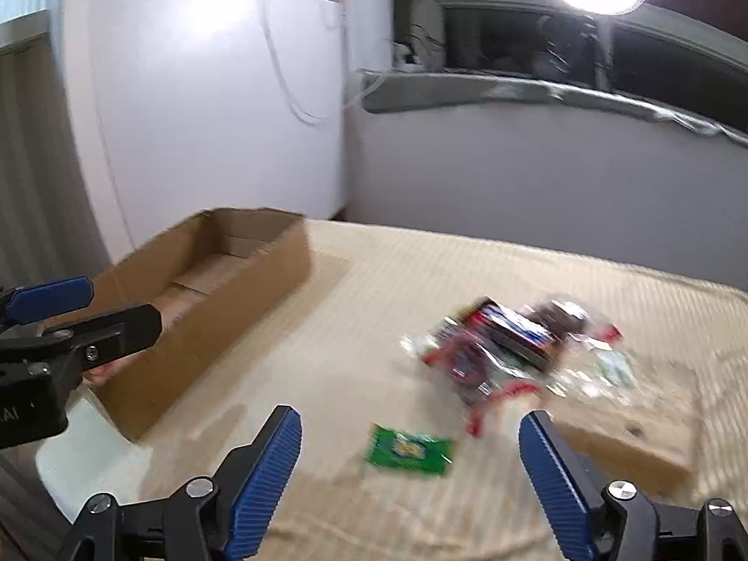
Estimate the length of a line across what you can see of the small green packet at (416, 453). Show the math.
Actual span ≈ 4.8 cm
Edge pixels: (371, 444), (450, 460)
Span in the image = √((450 − 371)² + (460 − 444)²) = 81 px
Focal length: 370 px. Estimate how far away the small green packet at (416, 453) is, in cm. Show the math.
Distance = focal length × actual span ÷ span in the image = 370 × 4.8 ÷ 81 = 21.9 cm
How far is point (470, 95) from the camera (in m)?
0.680
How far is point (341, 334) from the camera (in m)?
0.301
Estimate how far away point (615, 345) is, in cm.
28.2
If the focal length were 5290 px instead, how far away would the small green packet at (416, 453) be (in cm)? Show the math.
Distance = focal length × actual span ÷ span in the image = 5290 × 4.8 ÷ 81 = 313.5 cm
